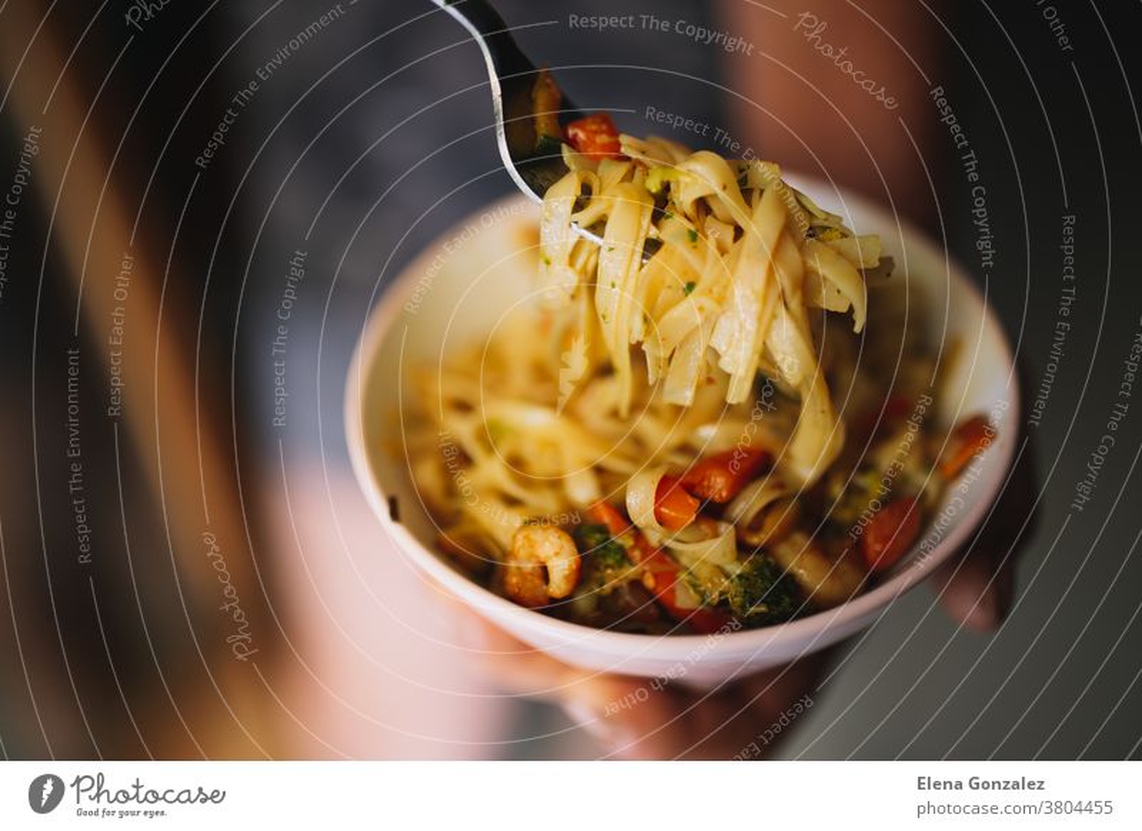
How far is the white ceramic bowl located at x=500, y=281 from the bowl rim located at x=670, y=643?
99 millimeters

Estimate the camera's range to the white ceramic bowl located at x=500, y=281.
282 millimeters

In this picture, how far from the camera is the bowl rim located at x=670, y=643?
247 millimeters

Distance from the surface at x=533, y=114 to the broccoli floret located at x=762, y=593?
127 millimeters

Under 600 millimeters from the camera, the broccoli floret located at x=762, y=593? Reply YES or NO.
YES

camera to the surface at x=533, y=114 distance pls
273 millimeters

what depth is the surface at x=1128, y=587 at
282 millimeters

